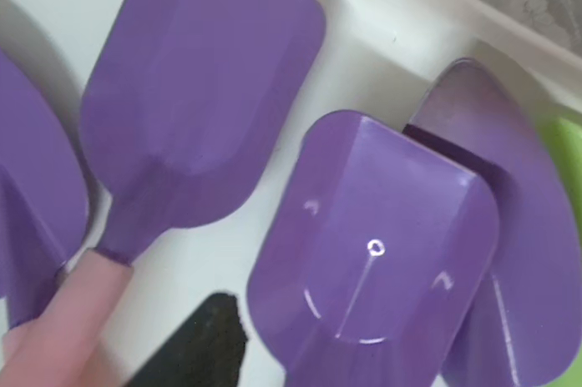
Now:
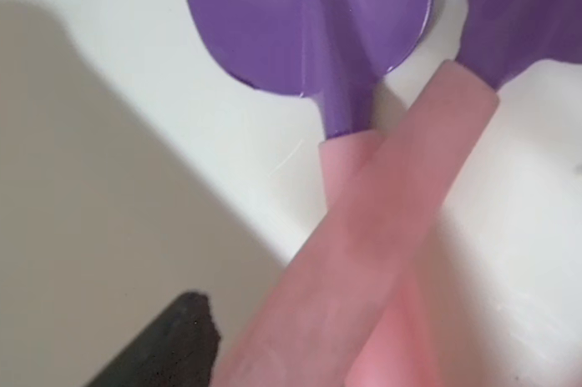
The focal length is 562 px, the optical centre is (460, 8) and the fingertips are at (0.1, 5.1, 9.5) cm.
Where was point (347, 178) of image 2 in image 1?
[10, 359]
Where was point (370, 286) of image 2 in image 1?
out of view
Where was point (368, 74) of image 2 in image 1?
[52, 268]
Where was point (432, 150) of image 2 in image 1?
[63, 323]
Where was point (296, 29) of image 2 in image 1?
out of view
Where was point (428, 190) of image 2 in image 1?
[57, 356]
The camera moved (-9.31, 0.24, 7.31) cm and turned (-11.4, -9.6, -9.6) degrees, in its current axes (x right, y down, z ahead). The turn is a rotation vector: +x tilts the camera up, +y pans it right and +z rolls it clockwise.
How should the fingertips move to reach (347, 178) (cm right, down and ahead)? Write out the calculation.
In image 1: (10, 359)
Lens distortion: small
Corrected for the turn = (10, 359) rotated by (11.4, 9.6, 9.6) degrees = (141, 136)
Parallax in x = 141 - 347 = -206 px
Pixels from centre = 141 - 460 = -319 px
Depth = (focal length * move right - pixels from centre * move ahead) / parallax = (562 * (-9.31) - (-319) * 7.31) / (-206) = (-5232.22 - (-2331.89)) / (-206) = -2900.33 / (-206) = 14.1 cm
Right of the camera: about -2.8 cm
Down from the camera: about 4.0 cm
Offset = (right, down, depth) - fingertips = (-2.8, 4.0, 14.1) - (0.1, 5.1, 9.5) = (-2.9, -1.1, 4.6) cm
Between the fingers? no
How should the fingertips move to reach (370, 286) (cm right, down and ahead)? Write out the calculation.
In image 1: out of view, so can't triangulate
Depth: about 12.5 cm
Right of the camera: about -2.0 cm
Down from the camera: about 5.8 cm
Offset = (right, down, depth) - fingertips = (-2.0, 5.8, 12.5) - (0.1, 5.1, 9.5) = (-2.1, 0.7, 3.0) cm
Between the fingers? no
